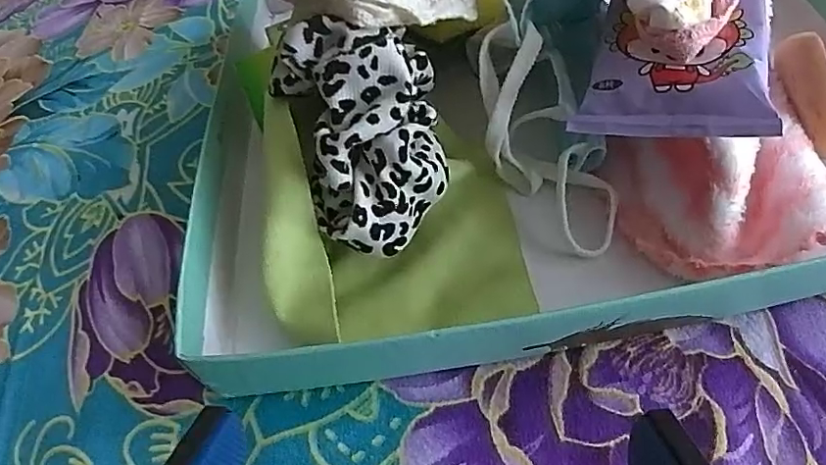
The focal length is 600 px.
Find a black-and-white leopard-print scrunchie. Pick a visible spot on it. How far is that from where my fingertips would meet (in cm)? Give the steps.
Where the fingertips would meet: at (435, 418), depth ~ 12.9 cm
Black-and-white leopard-print scrunchie: at (366, 138), depth ~ 17.6 cm
Forward = object depth - fingertip depth = 17.6 - 12.9 = 4.7 cm
Right of the fingertips ~ -2.0 cm
Down from the fingertips ~ -7.0 cm
Distance = sqrt(forward**2 + right**2 + down**2) = sqrt(4.7**2 + (-2.0)**2 + (-7.0)**2) = 8.7 cm
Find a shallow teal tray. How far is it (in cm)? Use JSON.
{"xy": [576, 330], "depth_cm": 16.8}
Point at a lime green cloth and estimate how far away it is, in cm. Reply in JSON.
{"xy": [420, 274], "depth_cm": 20.2}
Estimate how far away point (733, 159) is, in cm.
16.6
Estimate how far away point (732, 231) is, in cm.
17.0
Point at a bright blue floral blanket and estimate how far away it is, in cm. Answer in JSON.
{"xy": [27, 168], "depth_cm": 27.1}
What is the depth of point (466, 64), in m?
0.262
